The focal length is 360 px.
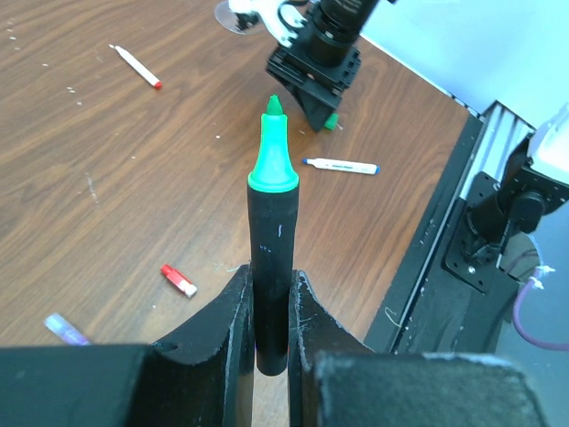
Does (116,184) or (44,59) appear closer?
(116,184)

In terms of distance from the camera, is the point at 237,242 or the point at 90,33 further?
the point at 90,33

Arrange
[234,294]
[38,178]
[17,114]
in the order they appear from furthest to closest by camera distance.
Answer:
[17,114], [38,178], [234,294]

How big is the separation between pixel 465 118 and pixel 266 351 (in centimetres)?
63.4

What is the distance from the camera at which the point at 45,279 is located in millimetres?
337

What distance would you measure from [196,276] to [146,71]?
285 millimetres

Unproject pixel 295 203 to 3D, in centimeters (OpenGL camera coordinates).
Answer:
(0.3, 0.3, -11.2)

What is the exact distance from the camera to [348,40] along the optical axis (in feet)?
1.273

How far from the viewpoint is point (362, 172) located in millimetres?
499

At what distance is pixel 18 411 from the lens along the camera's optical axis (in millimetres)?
31

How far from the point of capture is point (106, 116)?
434mm

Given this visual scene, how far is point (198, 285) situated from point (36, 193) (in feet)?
0.630

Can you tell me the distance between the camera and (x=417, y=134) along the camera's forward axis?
1.870ft

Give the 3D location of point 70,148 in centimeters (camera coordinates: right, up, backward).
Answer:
(-24.0, 7.2, -40.4)

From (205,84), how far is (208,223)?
212mm

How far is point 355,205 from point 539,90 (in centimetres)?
42.8

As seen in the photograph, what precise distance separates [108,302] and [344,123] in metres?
0.392

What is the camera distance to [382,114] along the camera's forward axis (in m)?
0.569

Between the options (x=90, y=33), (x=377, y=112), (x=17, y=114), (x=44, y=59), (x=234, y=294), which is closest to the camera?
(x=234, y=294)

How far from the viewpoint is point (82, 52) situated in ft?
1.536

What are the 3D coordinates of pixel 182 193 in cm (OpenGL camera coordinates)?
(-11.7, 2.3, -41.4)

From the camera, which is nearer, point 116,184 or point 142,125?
point 116,184

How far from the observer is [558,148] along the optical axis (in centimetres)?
35.0
